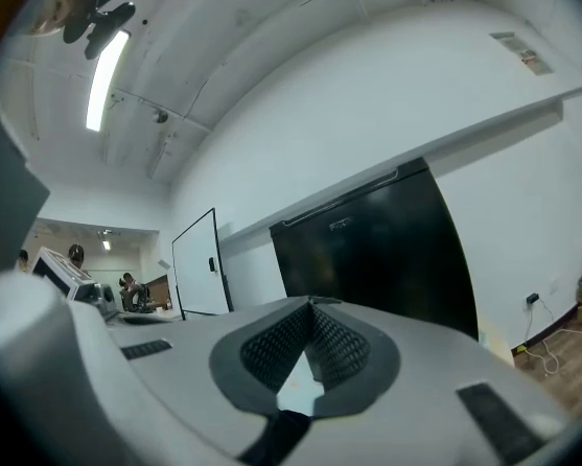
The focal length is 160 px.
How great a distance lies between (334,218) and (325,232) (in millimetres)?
35

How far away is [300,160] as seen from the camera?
965 millimetres

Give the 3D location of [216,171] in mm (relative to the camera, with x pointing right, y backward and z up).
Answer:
(-819, -1586, 648)

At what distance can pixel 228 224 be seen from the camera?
139.5cm

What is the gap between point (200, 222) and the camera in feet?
4.63

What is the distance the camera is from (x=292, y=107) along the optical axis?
1.03 meters

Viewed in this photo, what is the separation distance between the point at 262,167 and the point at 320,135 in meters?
0.51

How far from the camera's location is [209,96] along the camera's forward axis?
1361mm

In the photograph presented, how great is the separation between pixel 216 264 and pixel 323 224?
1133 millimetres

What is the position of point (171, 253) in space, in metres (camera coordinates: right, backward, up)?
(-2.106, -2.503, -0.387)

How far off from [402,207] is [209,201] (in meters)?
1.80

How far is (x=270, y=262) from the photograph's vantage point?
4.176 ft

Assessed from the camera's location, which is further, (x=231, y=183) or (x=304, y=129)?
(x=231, y=183)

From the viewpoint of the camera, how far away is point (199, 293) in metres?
1.42

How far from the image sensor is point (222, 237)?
57.19 inches

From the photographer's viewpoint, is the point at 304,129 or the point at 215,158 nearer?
the point at 304,129

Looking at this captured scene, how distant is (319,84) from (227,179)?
1160 millimetres

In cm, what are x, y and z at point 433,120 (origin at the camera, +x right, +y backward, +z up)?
(72.3, -50.4, 57.3)

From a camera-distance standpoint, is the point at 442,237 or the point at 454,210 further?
the point at 454,210

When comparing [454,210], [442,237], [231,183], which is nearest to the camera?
[442,237]

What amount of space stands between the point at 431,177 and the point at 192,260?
182.9 centimetres

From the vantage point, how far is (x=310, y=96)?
93.0 centimetres

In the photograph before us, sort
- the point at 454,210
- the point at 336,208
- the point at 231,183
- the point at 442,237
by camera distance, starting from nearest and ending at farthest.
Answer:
the point at 442,237 < the point at 336,208 < the point at 454,210 < the point at 231,183
